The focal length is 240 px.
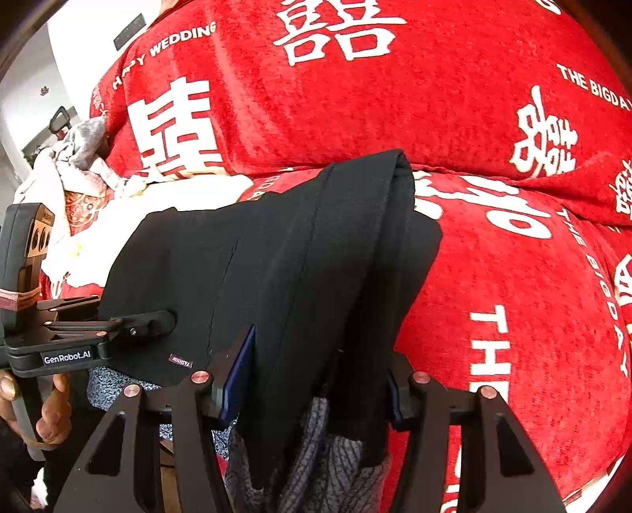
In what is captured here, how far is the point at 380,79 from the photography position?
0.30 meters

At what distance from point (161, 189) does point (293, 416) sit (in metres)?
0.69

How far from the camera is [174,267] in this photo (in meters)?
0.17

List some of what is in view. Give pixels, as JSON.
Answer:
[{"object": "pants", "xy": [277, 257]}]

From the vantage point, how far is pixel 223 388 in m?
0.07

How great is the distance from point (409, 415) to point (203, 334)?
0.13 m

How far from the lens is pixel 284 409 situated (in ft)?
0.29

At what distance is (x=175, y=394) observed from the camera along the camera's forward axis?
2.56 inches

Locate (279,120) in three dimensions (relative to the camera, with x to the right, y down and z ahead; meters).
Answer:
(-0.060, -0.287, 0.408)

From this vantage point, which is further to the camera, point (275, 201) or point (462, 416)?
point (275, 201)

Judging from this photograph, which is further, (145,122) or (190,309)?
(145,122)

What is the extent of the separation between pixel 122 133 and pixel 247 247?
0.76 meters

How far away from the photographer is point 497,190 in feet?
1.07

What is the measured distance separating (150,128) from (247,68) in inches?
13.68

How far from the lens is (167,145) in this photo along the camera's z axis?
51.5cm

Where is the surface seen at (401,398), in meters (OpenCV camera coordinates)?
(0.032, 0.045, 0.072)

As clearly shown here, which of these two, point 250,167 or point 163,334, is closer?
point 163,334

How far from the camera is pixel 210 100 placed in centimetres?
42.9
